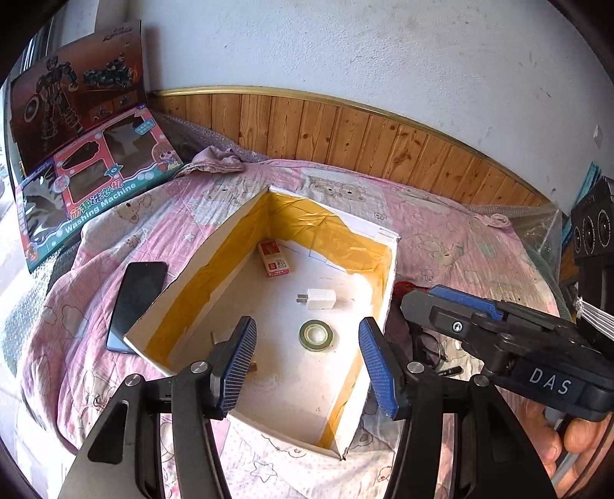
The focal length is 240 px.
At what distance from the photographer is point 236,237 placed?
1.125ft

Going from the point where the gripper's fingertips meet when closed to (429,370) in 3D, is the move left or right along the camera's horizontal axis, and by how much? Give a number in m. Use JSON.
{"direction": "right", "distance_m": 0.047}

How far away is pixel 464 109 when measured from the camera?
476 millimetres

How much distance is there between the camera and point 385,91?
49.7 centimetres

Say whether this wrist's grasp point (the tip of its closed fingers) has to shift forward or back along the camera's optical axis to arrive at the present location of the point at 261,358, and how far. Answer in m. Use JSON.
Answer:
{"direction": "forward", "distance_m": 0.170}

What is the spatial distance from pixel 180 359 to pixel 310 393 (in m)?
0.183

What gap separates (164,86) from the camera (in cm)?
48.6

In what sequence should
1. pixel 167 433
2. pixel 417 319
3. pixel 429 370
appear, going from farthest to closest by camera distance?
pixel 167 433, pixel 417 319, pixel 429 370

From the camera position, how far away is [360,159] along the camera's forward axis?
2.153 feet

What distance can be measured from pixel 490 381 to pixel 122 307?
441 mm

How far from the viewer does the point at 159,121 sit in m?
0.533

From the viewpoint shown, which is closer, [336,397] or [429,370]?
[429,370]

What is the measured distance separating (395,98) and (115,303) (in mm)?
798

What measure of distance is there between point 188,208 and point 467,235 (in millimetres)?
783

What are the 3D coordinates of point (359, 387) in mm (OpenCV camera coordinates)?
(52, 125, 203)

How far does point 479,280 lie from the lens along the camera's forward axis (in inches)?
18.98

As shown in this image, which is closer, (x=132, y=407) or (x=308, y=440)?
(x=132, y=407)

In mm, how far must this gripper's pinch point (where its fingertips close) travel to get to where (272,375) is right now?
202

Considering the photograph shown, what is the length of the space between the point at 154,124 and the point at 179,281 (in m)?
0.539

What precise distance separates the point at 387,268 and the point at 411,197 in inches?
18.66

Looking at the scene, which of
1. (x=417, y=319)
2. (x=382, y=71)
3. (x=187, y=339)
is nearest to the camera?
(x=417, y=319)

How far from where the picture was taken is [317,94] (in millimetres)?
527

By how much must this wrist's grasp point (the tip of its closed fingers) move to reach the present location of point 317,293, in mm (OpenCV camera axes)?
(16, 15, 224)

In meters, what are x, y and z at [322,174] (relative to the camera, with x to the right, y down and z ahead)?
(0.046, -0.253, 0.659)

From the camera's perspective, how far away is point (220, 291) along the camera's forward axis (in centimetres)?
34.9

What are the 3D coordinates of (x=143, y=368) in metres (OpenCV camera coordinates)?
(-0.230, 0.152, 0.247)
